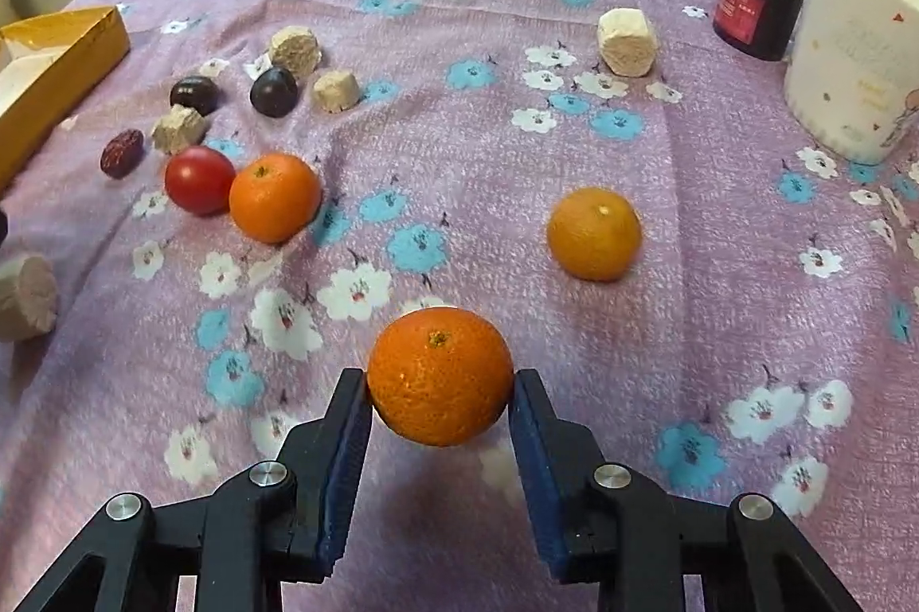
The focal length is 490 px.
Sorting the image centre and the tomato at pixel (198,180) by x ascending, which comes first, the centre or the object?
the object

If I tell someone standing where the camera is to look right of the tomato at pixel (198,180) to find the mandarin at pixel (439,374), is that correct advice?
yes

